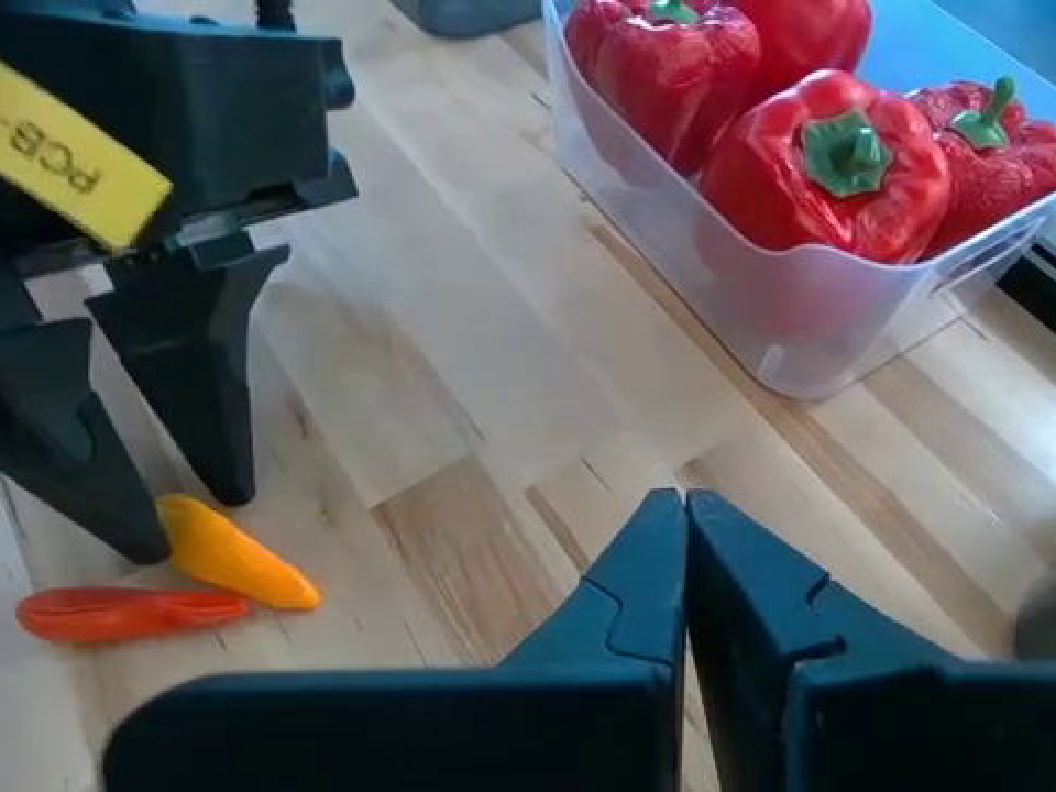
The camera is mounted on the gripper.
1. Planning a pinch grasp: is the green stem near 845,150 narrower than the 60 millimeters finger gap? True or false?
true
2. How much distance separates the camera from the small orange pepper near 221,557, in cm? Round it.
20 centimeters
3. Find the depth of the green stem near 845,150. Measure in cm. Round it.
22 centimeters
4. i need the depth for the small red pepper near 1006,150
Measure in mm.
254 millimeters
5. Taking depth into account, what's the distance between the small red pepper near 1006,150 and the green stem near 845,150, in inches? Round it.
3 inches
